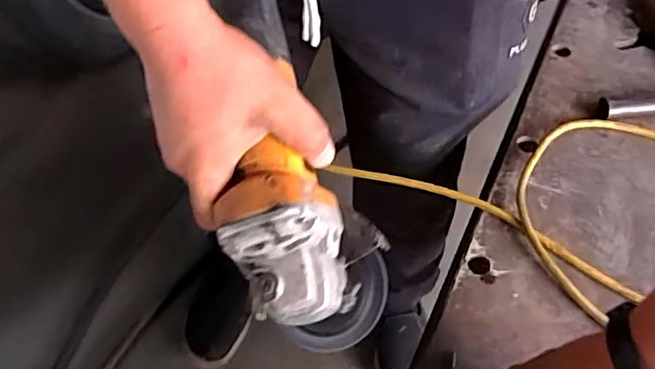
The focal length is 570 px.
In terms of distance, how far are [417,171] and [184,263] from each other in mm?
610

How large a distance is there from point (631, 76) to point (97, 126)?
1.231 meters

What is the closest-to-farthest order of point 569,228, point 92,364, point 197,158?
1. point 197,158
2. point 569,228
3. point 92,364

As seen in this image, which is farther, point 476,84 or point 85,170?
point 85,170

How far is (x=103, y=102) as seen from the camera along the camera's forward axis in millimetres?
1493

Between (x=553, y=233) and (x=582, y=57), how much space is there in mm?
268

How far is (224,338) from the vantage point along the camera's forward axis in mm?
1003

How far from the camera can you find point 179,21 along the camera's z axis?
0.344m

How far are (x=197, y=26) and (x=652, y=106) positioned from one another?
0.513m

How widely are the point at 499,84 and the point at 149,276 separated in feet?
2.518

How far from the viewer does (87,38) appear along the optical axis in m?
1.181

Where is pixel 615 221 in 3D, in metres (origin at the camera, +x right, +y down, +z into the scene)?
(0.283, 0.037, 0.556)

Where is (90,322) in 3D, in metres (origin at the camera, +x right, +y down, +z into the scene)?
(-0.437, 0.256, 1.051)

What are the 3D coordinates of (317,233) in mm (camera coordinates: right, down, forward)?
(-6, 32, 360)

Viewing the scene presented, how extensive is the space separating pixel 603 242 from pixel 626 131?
153 mm

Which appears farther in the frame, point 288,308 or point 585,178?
point 585,178

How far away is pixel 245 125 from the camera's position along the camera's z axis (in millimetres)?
356

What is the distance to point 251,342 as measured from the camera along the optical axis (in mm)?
1015

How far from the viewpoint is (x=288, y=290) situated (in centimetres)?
36.8

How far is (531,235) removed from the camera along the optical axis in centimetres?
53.2

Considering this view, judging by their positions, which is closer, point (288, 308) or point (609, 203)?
point (288, 308)

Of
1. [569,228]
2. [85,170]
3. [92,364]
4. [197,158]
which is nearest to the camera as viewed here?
[197,158]

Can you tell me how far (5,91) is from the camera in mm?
1286
